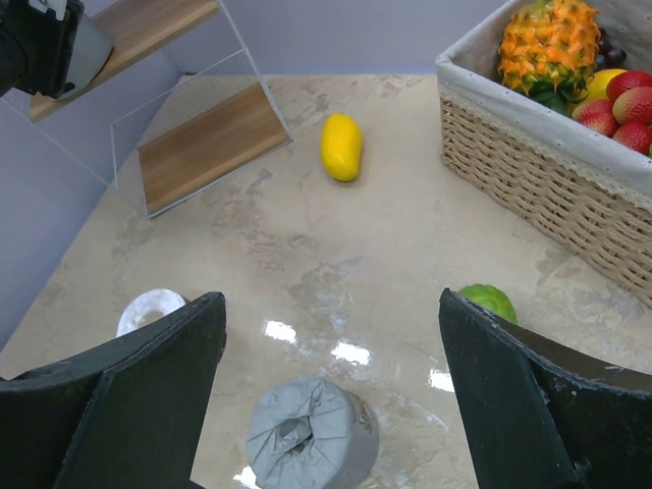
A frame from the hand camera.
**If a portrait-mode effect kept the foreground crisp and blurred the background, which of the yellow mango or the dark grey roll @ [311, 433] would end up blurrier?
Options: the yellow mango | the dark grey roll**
the yellow mango

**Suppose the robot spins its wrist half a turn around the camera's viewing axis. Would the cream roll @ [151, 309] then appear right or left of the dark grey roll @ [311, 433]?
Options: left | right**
right

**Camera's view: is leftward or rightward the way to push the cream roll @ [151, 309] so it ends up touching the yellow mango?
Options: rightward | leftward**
rightward

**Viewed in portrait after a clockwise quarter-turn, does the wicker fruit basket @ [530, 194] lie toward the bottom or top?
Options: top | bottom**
bottom

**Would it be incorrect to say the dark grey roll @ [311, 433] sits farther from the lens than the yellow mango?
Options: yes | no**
yes

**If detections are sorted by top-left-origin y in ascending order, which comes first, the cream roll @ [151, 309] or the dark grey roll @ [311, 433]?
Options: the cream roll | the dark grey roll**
the cream roll

